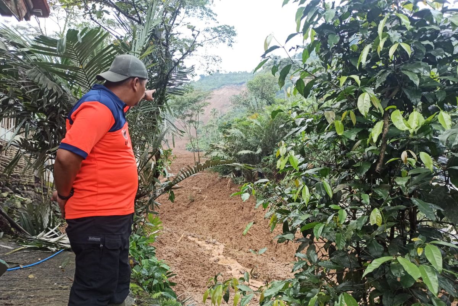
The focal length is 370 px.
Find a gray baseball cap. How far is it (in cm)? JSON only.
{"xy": [124, 69], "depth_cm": 193.7}
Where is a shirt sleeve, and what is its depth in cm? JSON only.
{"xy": [87, 128], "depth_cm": 173.6}
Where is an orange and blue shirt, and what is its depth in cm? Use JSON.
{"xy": [101, 156], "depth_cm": 184.8}
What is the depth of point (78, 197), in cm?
183.1
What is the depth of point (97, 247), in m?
1.817
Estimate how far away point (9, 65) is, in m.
2.823
